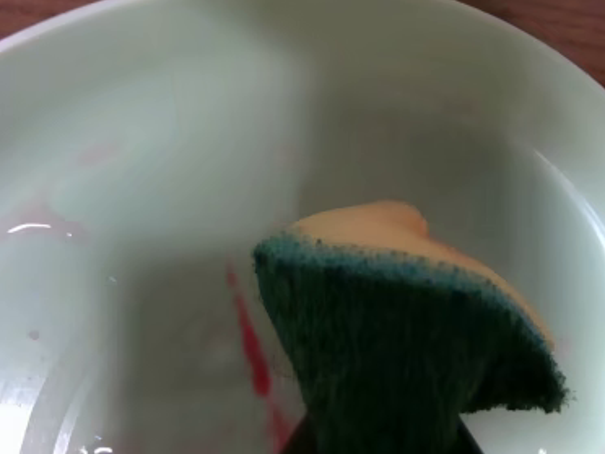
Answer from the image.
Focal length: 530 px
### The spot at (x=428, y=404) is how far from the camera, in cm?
6.3 centimeters

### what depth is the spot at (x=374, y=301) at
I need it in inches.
2.4 inches

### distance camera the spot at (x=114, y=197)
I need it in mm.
110 millimeters

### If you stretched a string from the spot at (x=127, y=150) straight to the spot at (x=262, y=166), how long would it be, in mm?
26 millimeters

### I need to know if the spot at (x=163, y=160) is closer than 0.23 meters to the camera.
yep

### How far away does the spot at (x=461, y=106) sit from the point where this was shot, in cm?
10.7 centimeters

